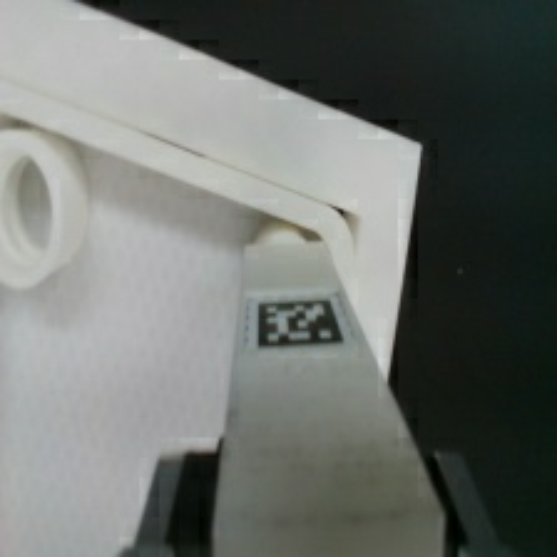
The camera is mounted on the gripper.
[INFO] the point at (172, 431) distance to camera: 18.6 cm.
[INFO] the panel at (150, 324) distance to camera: 18.0 cm.
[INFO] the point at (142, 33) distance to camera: 14.2 cm.
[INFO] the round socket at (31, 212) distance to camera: 16.8 cm.
